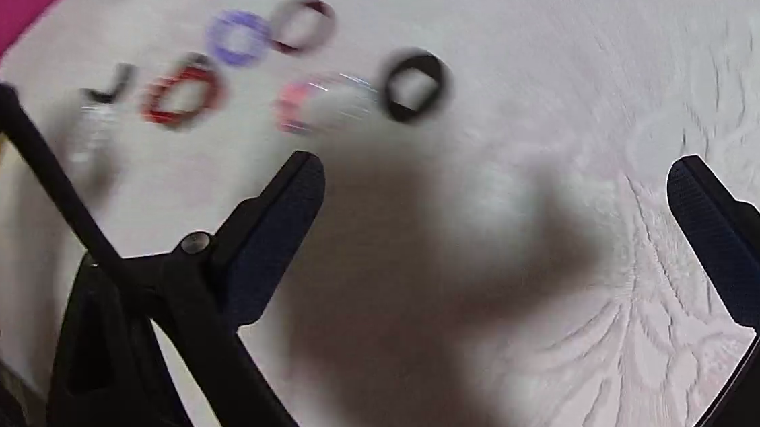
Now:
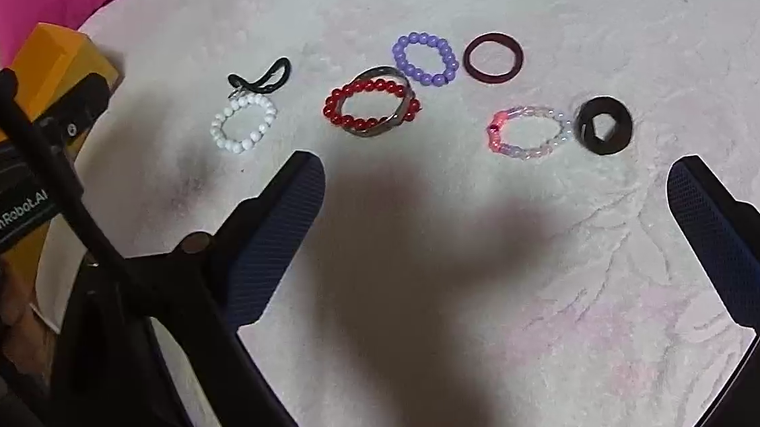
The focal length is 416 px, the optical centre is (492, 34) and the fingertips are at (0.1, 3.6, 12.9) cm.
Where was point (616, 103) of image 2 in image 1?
[427, 56]
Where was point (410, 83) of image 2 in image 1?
[218, 67]
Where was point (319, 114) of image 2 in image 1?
[142, 113]
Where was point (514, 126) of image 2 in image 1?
[310, 100]
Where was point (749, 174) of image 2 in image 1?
[623, 131]
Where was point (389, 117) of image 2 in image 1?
[193, 106]
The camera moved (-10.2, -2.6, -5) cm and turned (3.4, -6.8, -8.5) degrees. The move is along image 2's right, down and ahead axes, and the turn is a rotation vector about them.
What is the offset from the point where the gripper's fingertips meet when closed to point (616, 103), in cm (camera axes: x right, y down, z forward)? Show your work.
Match in image 1: (427, 56)
Lens distortion: small
With the camera's turn undone = (427, 56) rotated by (-3.4, 6.8, 8.5) degrees = (472, 74)
Disparity in x = 472 - 616 = -144 px
Pixels from centre = 472 - 492 = -20 px
Depth = (focal length · move right - pixels from centre · move ahead) / disparity = (416 · (-10.2) - (-20) · (-5)) / (-144) = (-4243.2 - 100) / (-144) = -4343.2 / (-144) = 30.2 cm
Right of the camera ≈ 9.3 cm
Down from the camera ≈ 5.2 cm
From the fingertips = (right, down, depth) - fingertips = (9.3, 5.2, 30.2) - (0.1, 3.6, 12.9) = (9.2, 1.6, 17.3) cm
Between the fingers? no
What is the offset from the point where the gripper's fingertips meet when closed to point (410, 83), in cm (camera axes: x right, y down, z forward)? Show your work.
Match in image 1: (218, 67)
Lens distortion: too large to triangulate
Estimated depth ≈ 32.1 cm
Right of the camera ≈ -6.5 cm
Down from the camera ≈ 3.9 cm
From the fingertips = (right, down, depth) - fingertips = (-6.5, 3.9, 32.1) - (0.1, 3.6, 12.9) = (-6.6, 0.3, 19.2) cm
Between the fingers? no
